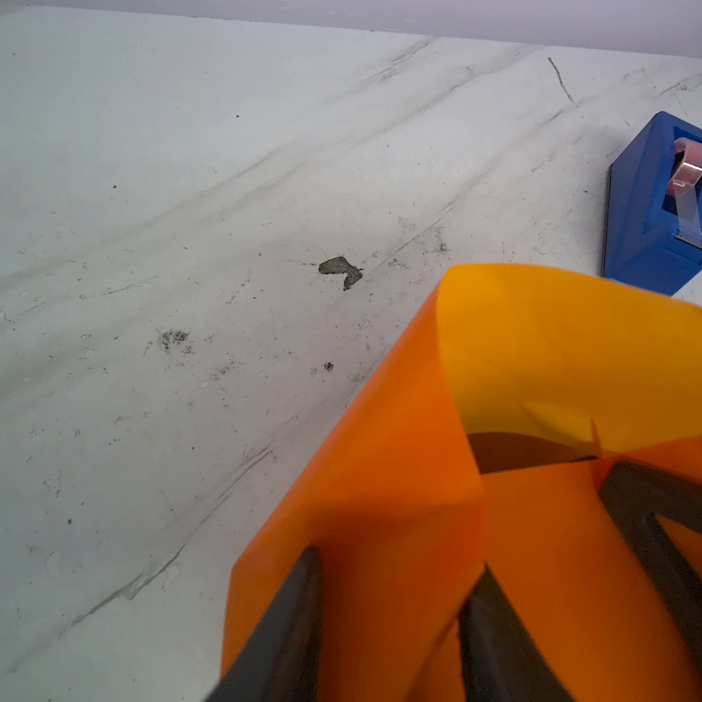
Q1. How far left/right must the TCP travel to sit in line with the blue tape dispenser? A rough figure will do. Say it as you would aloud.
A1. Right: twenty-three centimetres

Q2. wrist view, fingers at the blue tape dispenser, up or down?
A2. Up

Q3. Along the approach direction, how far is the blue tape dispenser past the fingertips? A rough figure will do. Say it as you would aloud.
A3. Twenty-nine centimetres

